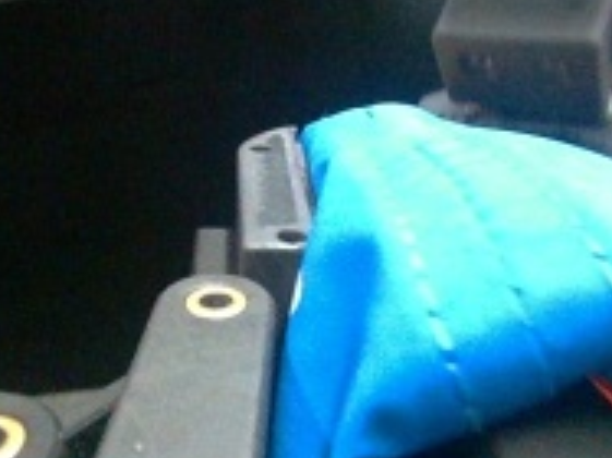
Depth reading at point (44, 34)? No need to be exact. 1.2 metres.
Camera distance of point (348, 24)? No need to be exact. 1.2 metres.
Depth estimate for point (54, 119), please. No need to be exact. 1.3 metres.
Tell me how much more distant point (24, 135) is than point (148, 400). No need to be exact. 1.3 metres.
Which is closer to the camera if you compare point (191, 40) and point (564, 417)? Point (564, 417).
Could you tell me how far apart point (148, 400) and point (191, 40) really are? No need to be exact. 1.3 metres.
